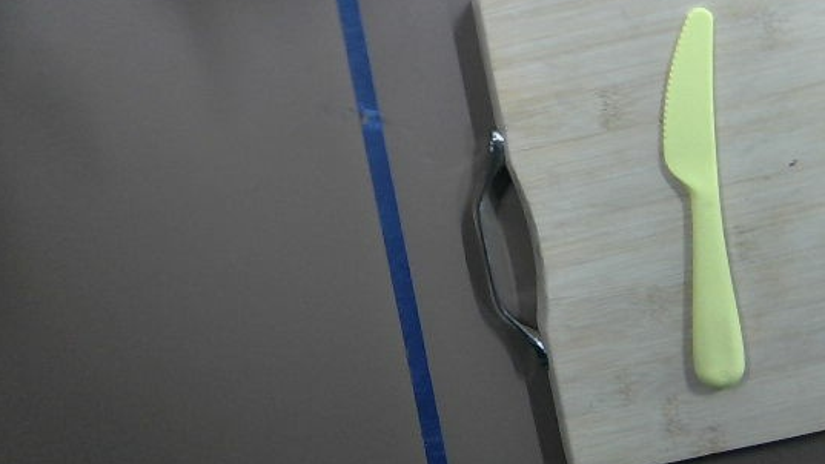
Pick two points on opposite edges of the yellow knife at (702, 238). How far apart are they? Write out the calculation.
Physical size ≈ 16.5 cm
Edge pixels: (682, 26), (716, 386)
Apparent size = sqrt((716 - 682)^2 + (386 - 26)^2) = 362 px
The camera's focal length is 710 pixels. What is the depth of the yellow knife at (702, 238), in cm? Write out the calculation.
Depth = focal length * physical size / apparent size = 710 * 16.5 / 362 = 32.4 cm
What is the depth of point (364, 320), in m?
0.341
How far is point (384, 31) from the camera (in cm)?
32.6
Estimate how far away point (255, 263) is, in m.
0.338
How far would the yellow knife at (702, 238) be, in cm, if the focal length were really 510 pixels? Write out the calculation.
Depth = focal length * physical size / apparent size = 510 * 16.5 / 362 = 23.2 cm
